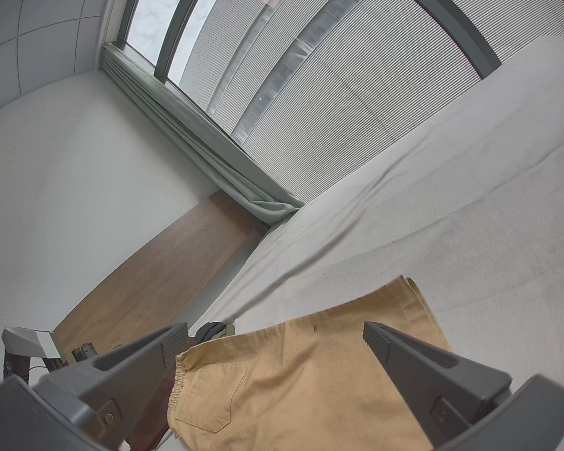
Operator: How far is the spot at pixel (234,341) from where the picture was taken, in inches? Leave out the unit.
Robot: 11.7
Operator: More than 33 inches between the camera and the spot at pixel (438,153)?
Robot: No.
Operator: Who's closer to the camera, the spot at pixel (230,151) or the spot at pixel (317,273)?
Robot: spot at pixel (317,273)
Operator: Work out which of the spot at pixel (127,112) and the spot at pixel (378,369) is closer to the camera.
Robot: spot at pixel (378,369)
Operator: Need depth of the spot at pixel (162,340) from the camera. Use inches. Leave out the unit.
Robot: 2.5
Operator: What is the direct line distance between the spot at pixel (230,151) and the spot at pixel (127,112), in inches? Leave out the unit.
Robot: 41.3
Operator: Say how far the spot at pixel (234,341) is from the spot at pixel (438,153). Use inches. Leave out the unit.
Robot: 23.7
